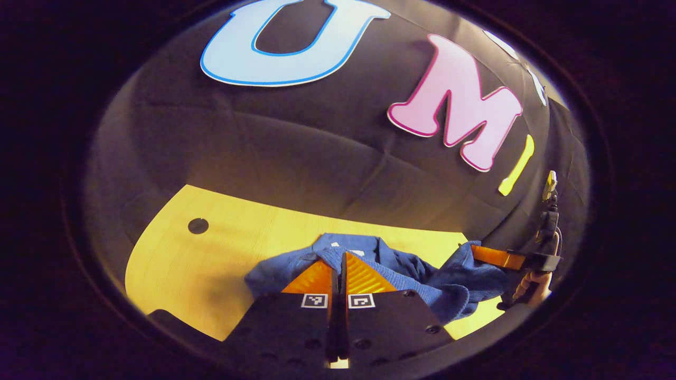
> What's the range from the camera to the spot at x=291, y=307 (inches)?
2.4 in
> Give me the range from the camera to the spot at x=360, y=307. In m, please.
0.062 m
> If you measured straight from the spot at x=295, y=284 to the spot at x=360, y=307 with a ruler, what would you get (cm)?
4.5 cm
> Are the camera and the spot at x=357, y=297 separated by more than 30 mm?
yes
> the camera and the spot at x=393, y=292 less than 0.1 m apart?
yes
